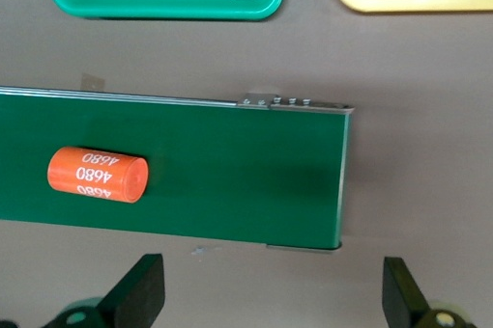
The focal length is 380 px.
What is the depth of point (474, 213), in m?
0.449
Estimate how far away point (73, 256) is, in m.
0.517
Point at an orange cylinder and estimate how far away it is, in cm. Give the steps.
Location: (79, 171)
Endpoints: (94, 196), (101, 152)
Size in pixels = sqrt((101 - 94)**2 + (196 - 152)**2) = 45 px
Real size ~ 4.4 cm
Depth = focal length * real size / size in pixels = 380 * 4.4 / 45 = 37.2 cm
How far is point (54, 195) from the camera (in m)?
0.410
